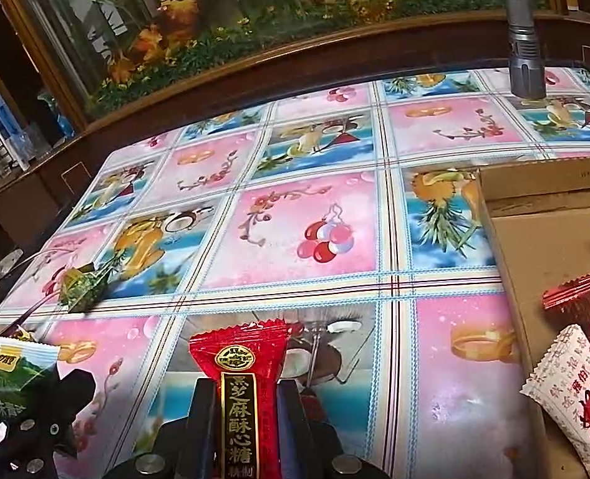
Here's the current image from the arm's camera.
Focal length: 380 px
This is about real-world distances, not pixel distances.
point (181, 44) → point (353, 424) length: 131.8 cm
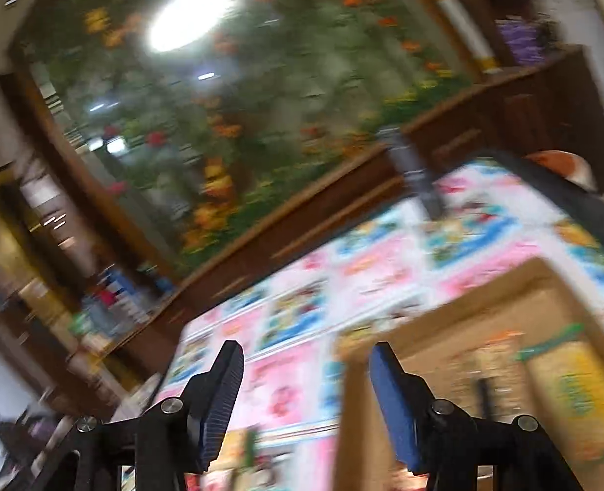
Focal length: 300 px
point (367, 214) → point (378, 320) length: 28.9 cm
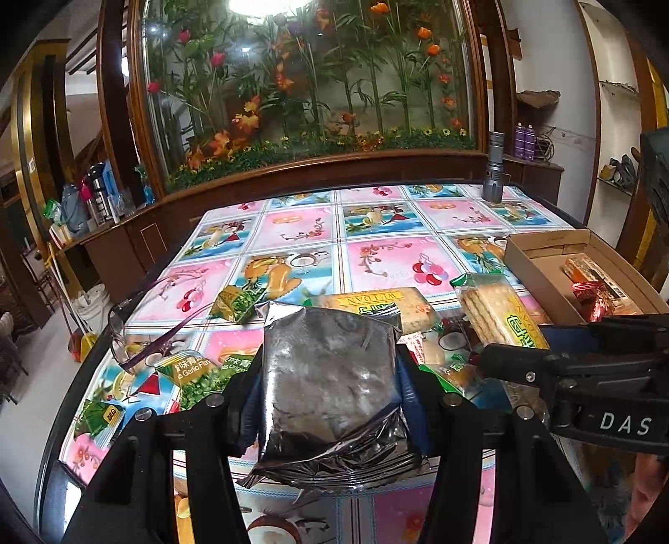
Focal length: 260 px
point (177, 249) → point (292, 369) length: 45.8 cm
